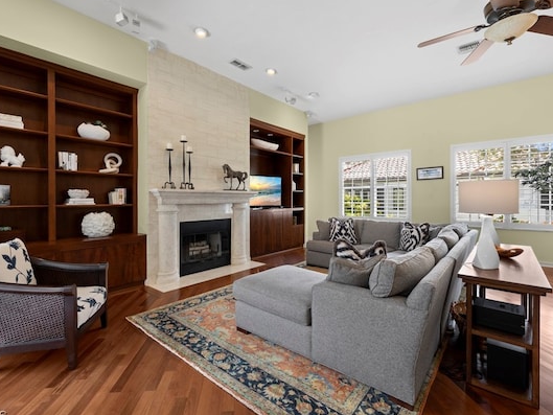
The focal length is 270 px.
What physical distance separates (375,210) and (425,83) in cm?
289

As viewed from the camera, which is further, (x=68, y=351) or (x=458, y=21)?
(x=458, y=21)

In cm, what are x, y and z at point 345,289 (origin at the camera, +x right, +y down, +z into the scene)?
(46, 55, 182)

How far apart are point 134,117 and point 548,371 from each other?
195 inches

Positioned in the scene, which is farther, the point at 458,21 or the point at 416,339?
the point at 458,21

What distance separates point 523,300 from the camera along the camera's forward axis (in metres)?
2.21

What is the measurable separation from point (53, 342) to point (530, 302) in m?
3.39

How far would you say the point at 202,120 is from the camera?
14.2 ft

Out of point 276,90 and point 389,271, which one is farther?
point 276,90

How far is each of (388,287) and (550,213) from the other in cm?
501

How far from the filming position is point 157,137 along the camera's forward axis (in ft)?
12.3

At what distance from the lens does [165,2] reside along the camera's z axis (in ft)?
9.29

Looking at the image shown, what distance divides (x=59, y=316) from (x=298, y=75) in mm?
4496

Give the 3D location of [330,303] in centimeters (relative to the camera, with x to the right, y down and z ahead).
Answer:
(36, 65, 183)

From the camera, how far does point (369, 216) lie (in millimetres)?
6691

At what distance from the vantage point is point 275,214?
5.89 meters

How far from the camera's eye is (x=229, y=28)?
3.28 m

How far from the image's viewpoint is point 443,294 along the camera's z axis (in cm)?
190

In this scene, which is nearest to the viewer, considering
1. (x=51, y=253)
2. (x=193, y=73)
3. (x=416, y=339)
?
(x=416, y=339)

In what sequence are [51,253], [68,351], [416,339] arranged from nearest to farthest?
[416,339], [68,351], [51,253]

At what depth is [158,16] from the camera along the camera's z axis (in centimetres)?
306

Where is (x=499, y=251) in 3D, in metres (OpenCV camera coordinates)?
(1.89, 0.37, 2.33)

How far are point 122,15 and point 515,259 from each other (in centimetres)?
438
